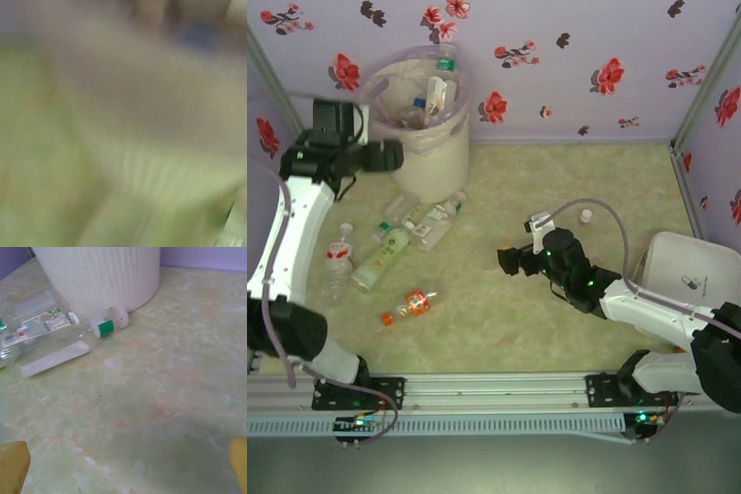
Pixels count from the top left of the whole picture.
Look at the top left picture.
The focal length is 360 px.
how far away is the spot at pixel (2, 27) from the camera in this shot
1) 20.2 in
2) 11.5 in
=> 1)
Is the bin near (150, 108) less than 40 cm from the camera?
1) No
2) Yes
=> 2)
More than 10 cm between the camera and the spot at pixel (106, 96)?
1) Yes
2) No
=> 1)
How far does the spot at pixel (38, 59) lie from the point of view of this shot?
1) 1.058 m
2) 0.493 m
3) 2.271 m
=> 2)
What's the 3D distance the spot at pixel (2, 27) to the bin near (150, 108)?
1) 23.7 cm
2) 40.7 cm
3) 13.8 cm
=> 2)
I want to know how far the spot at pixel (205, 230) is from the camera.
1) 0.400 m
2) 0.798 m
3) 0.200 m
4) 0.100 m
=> 1)
